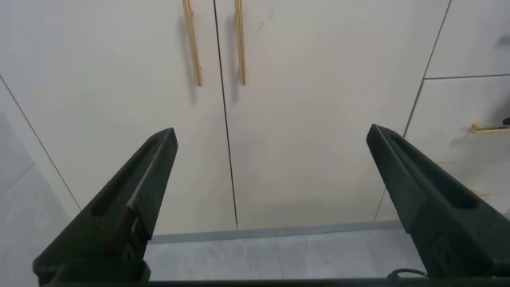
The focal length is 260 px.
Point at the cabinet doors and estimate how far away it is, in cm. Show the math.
Pixel: (319, 120)
Edges: (227, 114), (409, 114)
Apparent size = 409 - 227 = 182 px
Physical size ≈ 39.6 cm
Distance from the camera = focal length × physical size / apparent size = 260 × 39.6 / 182 = 56.6 cm
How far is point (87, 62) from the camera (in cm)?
45.5
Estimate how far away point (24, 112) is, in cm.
49.9
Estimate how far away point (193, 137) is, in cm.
55.7
